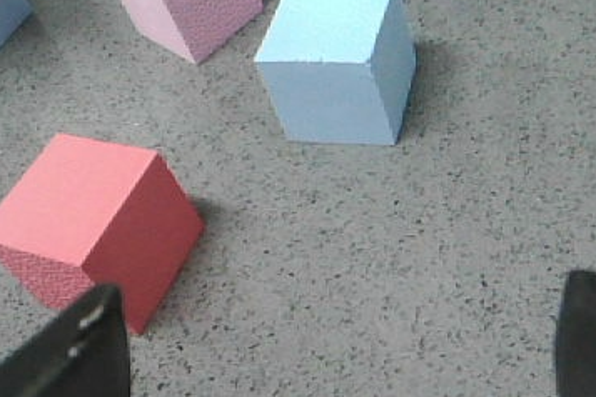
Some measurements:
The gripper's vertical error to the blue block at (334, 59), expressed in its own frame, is 3.8 cm down.
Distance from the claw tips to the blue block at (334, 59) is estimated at 26.8 cm.
